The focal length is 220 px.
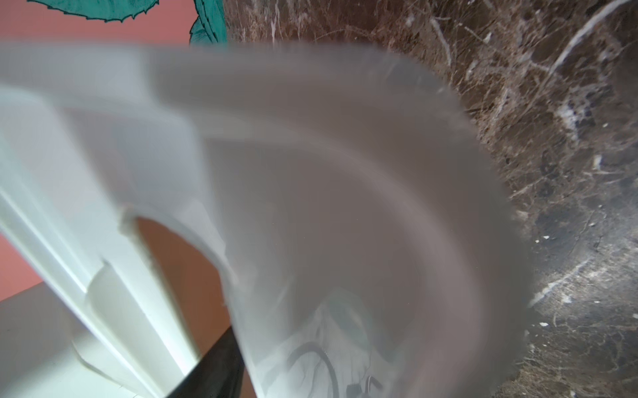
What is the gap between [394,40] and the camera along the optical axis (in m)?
0.227

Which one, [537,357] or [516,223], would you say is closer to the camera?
[516,223]

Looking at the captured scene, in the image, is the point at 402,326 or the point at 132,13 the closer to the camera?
the point at 402,326

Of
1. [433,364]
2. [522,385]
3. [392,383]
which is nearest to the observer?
[392,383]

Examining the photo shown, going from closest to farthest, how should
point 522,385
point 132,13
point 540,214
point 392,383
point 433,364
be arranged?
point 392,383 → point 540,214 → point 433,364 → point 522,385 → point 132,13

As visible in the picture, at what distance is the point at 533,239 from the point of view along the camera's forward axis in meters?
0.212

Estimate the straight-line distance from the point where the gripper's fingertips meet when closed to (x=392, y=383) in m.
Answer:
0.129

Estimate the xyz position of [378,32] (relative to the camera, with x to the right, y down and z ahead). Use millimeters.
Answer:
(66, -170, 234)

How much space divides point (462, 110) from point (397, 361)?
0.711 feet

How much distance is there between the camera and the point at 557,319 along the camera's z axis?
226 millimetres

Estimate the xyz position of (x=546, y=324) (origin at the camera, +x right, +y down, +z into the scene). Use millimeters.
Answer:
(244, 118, 235)

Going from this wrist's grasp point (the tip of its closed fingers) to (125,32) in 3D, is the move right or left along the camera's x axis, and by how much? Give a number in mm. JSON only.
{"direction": "left", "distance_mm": 303}

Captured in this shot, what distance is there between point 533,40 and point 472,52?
3.8 centimetres

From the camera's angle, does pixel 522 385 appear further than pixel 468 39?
Yes

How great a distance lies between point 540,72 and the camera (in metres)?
0.167

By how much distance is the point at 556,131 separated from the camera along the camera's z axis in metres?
0.173

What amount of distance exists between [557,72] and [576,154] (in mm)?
60

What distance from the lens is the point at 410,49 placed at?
22.0 cm

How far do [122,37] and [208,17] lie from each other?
0.484ft

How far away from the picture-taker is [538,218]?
0.666 feet

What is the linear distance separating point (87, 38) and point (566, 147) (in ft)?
1.919

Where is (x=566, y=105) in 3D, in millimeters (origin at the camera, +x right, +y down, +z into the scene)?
(185, -69, 164)

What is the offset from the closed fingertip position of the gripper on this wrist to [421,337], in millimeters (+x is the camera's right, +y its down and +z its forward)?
(81, 45, 77)

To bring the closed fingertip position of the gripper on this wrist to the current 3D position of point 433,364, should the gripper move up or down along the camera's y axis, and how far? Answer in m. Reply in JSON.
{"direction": "down", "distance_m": 0.112}

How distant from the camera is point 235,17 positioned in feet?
1.263

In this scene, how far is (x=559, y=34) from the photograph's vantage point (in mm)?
154

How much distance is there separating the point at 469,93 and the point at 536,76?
44mm
